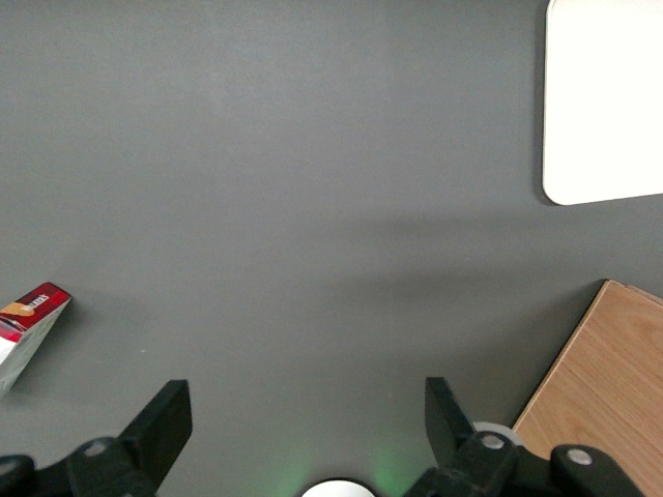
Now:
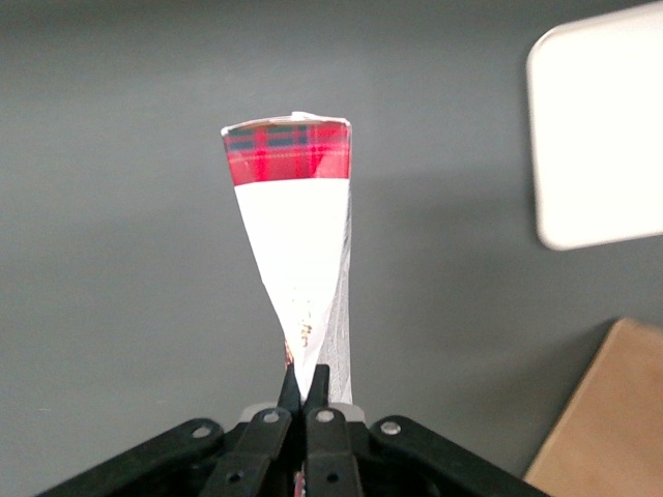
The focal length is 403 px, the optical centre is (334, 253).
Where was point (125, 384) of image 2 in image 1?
[106, 332]
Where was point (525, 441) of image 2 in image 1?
[511, 400]
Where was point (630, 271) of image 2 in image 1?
[622, 233]
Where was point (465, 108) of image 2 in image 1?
[480, 57]
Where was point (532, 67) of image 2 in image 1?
[549, 20]
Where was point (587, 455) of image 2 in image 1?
[573, 407]
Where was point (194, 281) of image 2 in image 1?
[189, 222]
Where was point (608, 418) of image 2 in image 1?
[595, 372]
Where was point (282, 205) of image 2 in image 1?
out of view
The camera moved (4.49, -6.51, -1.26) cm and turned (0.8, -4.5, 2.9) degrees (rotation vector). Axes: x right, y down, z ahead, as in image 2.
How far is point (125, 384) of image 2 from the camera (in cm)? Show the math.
In image 1: (106, 332)
Lens distortion: small
With the camera's turn undone = (106, 332) rotated by (-0.8, 4.5, -2.9) degrees = (150, 345)
Shift in y = 345 - 384 = -39 px
Pixels from centre = 345 - 253 = 92 px
Depth = (focal length * move down - pixels from centre * move ahead) / shift = (403 * (-6.51) - 92 * (-1.26)) / (-39) = (-2623.53 - (-115.92)) / (-39) = -2507.61 / (-39) = 64.3 cm
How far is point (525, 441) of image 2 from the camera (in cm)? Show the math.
In image 1: (511, 400)
Lens distortion: small
With the camera's turn undone = (511, 400) rotated by (-0.8, 4.5, -2.9) degrees = (559, 402)
Shift in y = 402 - 441 = -39 px
Pixels from centre = 402 - 253 = 149 px
Depth = (focal length * move down - pixels from centre * move ahead) / shift = (403 * (-6.51) - 149 * (-1.26)) / (-39) = (-2623.53 - (-187.74)) / (-39) = -2435.79 / (-39) = 62.5 cm
